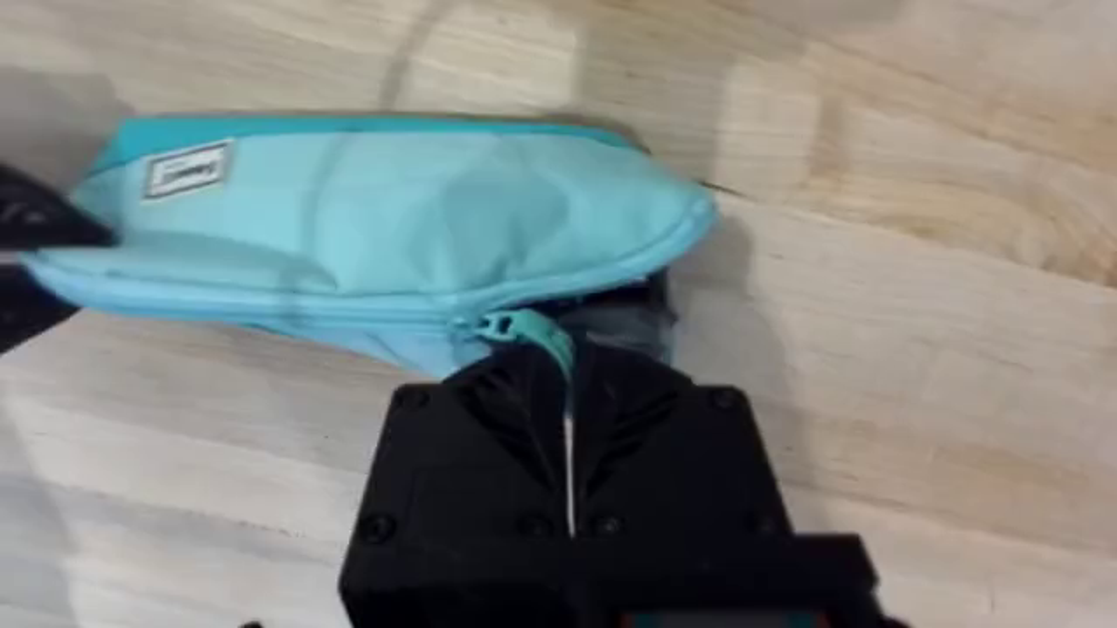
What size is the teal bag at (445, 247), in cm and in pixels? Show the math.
Real size ≈ 19.2 cm
Endpoints: (115, 233), (676, 257)
Size in pixels = √((676 - 115)² + (257 - 233)²) = 562 px
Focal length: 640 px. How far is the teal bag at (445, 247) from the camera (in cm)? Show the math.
Depth = focal length · real size / size in pixels = 640 · 19.2 / 562 = 21.9 cm
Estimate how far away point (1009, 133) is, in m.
0.263
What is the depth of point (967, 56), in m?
0.253
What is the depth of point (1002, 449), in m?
0.314
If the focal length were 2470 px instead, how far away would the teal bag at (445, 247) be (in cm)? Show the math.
Depth = focal length · real size / size in pixels = 2470 · 19.2 / 562 = 84.4 cm
